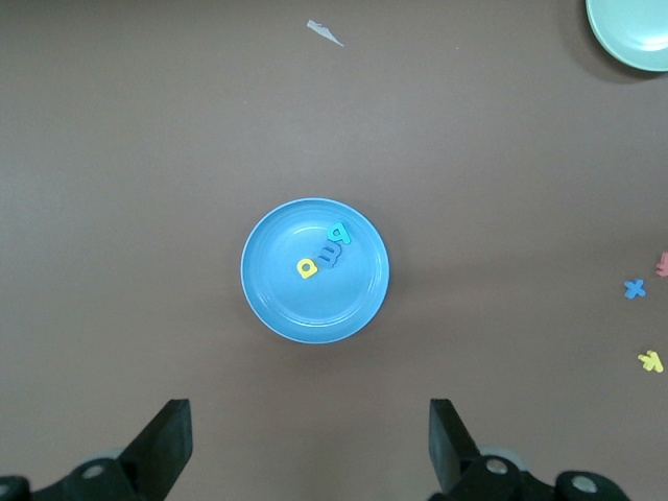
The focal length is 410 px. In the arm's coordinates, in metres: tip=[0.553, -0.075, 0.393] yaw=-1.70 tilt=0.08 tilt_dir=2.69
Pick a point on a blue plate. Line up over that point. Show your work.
Blue plate: pixel (326, 307)
Spot straight below the gripper: (337, 253)
Offset right in the picture ≈ -0.016 m
Offset up in the picture ≈ -0.075 m
Picture right, in the arm's axes = (cos(yaw), sin(yaw)) = (cos(-1.70), sin(-1.70)) = (-0.129, -0.992)
Picture up, in the arm's axes = (-sin(yaw), cos(yaw)) = (0.992, -0.129)
Move = offset right * picture right + offset up * picture up = -0.016 * (-0.129, -0.992) + (-0.075) * (0.992, -0.129) = (-0.072, 0.026) m
Goal = tip + move = (0.553, -0.075) + (-0.072, 0.026) = (0.481, -0.049) m
Length of the move = sqrt((-0.072)^2 + 0.026^2) = 0.077 m
Lined up to begin with (within 0.02 m)? 0.077 >= 0.02, so no
